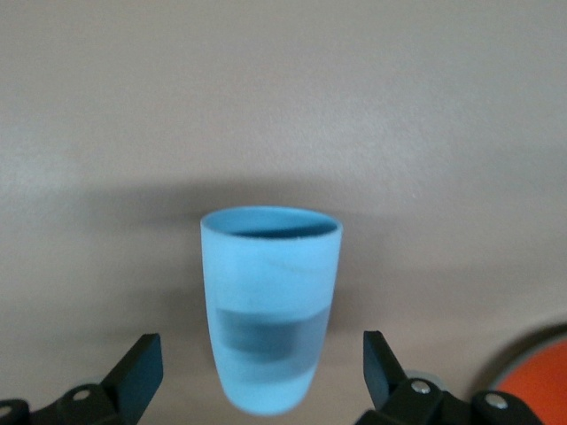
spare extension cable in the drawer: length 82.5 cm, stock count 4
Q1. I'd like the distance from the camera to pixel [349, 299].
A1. About 23.2 centimeters

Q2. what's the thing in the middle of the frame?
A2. a light blue cup

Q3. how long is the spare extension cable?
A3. 82.5 cm

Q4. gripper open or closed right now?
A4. The gripper is open.

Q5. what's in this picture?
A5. A light blue cup on a plain greyish surface, with two black gripper fingers at the bottom and part of a rounded orange object at the lower right.

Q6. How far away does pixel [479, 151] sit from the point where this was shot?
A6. About 21.8 centimeters

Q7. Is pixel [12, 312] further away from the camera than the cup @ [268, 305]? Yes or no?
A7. Yes

